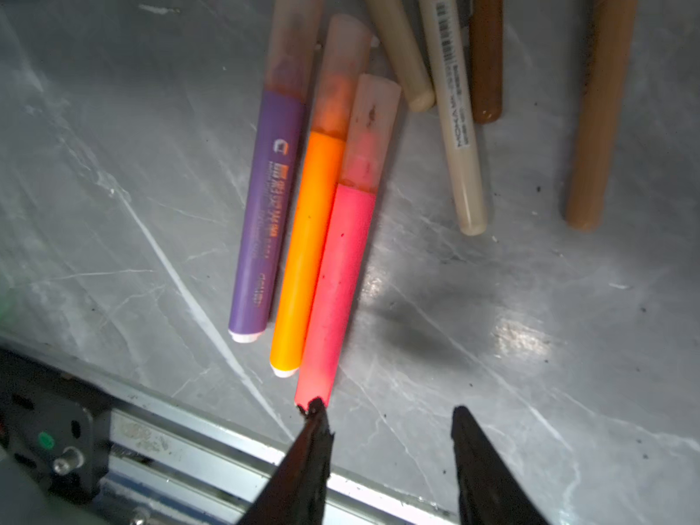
<question>How much distance separates the camera from point (319, 454)? In inches, please. Reply in plain English.</question>
<answer>The camera sees point (319, 454) at a depth of 3.2 inches.</answer>
<question>So how far away from us is point (307, 464) in this picture? In inches, please. Reply in plain English.</question>
<answer>Along the camera's viewing axis, point (307, 464) is 2.9 inches out.</answer>
<question>Is the translucent pen cap located at (374, 131) less than 3 inches out from the lens?</question>
<answer>no</answer>
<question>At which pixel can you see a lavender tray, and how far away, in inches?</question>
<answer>The camera can't see the lavender tray from here.</answer>
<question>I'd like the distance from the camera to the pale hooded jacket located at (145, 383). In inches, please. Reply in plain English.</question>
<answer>I don't see any pale hooded jacket in this image.</answer>
